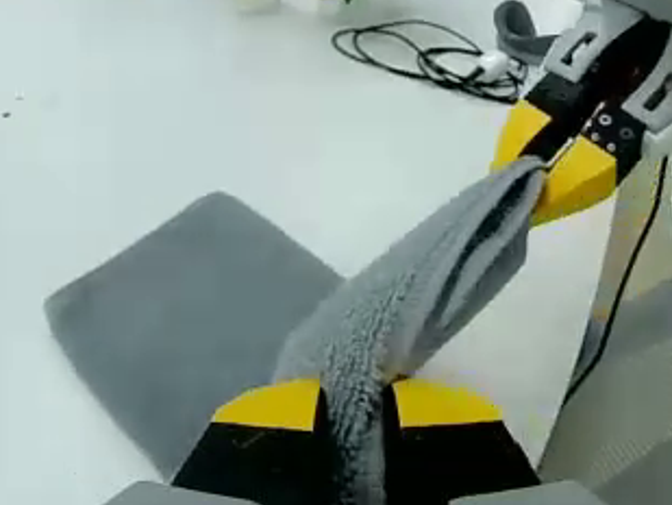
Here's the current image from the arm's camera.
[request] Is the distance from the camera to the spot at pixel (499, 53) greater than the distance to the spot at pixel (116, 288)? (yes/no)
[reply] yes
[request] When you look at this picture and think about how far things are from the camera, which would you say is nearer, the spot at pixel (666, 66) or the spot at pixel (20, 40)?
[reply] the spot at pixel (666, 66)
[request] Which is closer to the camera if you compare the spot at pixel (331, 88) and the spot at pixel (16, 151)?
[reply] the spot at pixel (16, 151)
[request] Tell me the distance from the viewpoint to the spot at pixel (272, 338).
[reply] around 31.2cm
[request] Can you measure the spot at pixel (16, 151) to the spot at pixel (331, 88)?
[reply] around 38.5cm
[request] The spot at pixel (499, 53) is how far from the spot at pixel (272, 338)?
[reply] around 55.8cm
